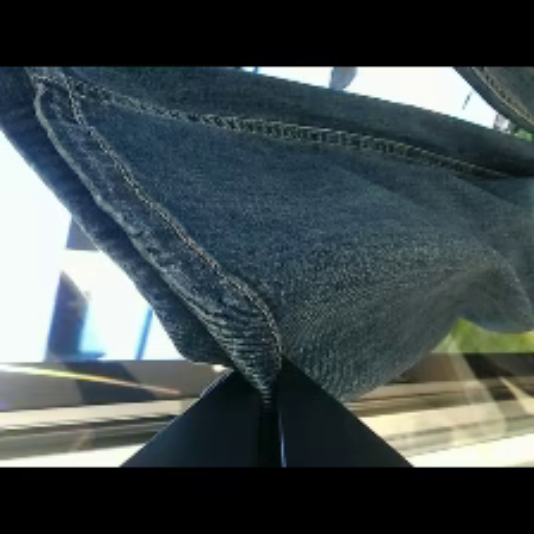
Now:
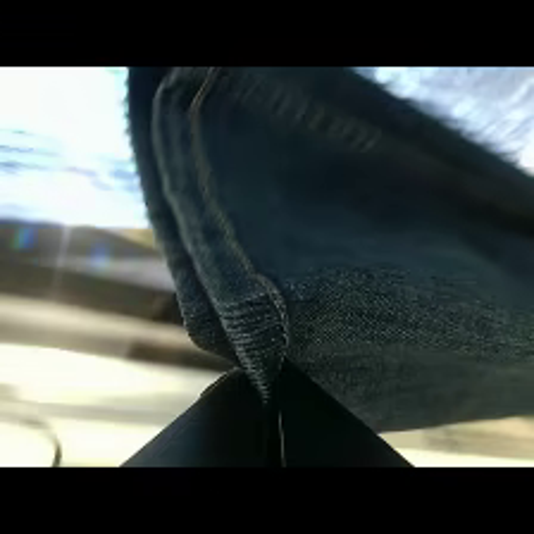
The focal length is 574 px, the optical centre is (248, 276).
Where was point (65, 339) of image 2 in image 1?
out of view
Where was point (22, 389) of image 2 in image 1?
out of view
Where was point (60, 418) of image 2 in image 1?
out of view
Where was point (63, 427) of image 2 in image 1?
out of view
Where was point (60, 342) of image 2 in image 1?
out of view
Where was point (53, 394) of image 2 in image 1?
out of view
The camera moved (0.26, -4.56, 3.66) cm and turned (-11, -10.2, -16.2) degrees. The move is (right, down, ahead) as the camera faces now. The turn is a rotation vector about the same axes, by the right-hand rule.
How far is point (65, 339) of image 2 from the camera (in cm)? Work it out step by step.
In image 1: out of view, so can't triangulate
Estimated depth: about 34.1 cm
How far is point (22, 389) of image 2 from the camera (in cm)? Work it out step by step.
In image 1: out of view, so can't triangulate
Estimated depth: about 36.0 cm
